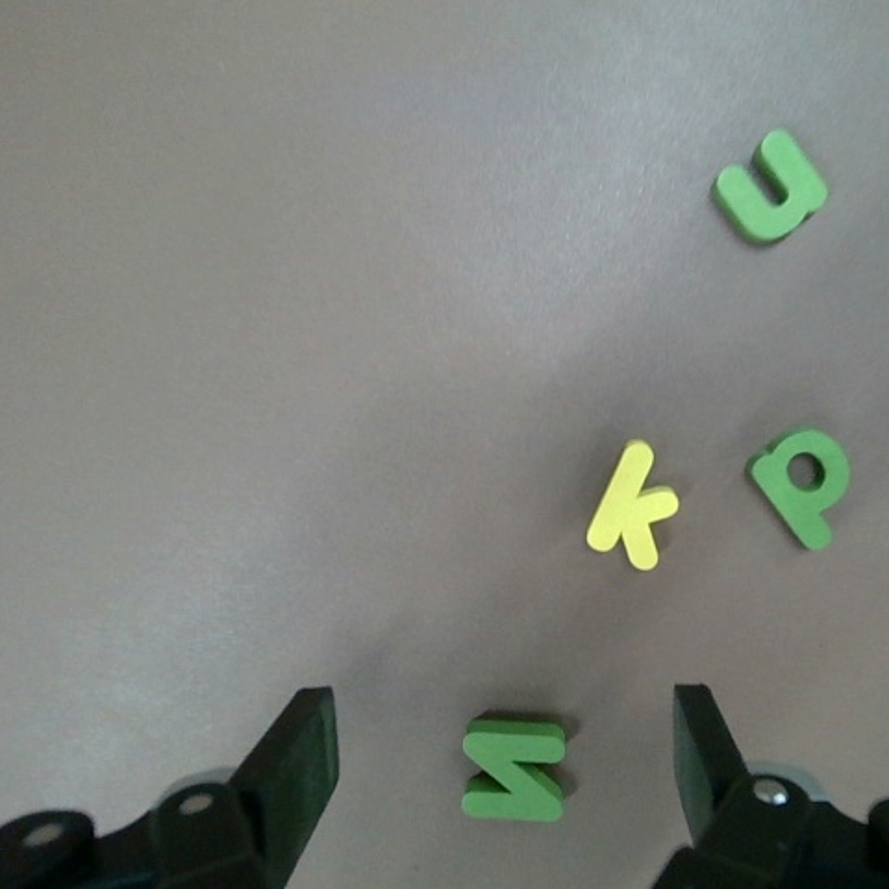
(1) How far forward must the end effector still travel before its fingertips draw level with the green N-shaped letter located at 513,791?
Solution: Roughly 5.2 centimeters.
